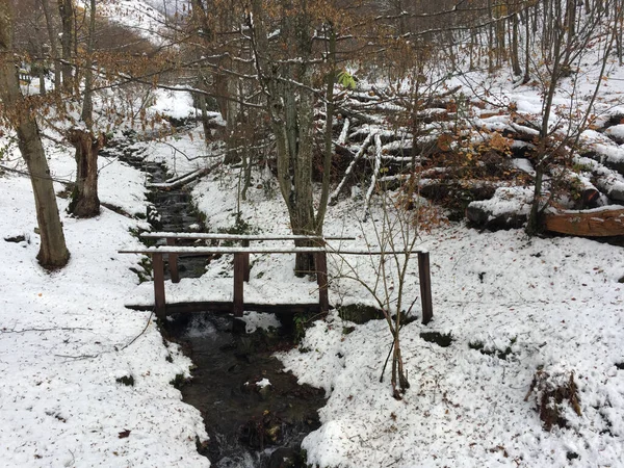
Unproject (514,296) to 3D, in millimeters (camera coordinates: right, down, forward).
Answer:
(3128, 973, 6180)

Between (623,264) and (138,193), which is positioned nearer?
(623,264)

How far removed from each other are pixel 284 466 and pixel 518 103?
401 inches

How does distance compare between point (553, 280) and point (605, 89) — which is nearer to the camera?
point (553, 280)

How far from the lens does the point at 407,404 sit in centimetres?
497

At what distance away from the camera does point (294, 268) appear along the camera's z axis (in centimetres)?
886

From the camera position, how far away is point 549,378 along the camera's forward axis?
14.1ft

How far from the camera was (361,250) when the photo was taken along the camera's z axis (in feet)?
21.7

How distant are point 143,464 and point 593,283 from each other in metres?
6.19

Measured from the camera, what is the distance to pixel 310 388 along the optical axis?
243 inches

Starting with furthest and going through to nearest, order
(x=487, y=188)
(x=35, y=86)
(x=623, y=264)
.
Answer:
(x=35, y=86)
(x=487, y=188)
(x=623, y=264)

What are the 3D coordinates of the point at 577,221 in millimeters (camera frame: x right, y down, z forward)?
(4340, -212, 6527)

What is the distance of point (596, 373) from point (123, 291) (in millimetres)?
7515

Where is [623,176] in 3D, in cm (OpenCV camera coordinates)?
(574, -106, 736)

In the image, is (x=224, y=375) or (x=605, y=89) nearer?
(x=224, y=375)

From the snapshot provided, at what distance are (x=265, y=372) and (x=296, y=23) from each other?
632cm

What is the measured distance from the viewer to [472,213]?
8.42 m

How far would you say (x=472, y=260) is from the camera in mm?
7547

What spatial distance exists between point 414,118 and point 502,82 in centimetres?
1479

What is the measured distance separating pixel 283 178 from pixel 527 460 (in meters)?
6.20

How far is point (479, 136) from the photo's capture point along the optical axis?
944cm

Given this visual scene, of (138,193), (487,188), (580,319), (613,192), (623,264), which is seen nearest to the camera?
(580,319)

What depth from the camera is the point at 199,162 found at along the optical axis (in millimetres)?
18438
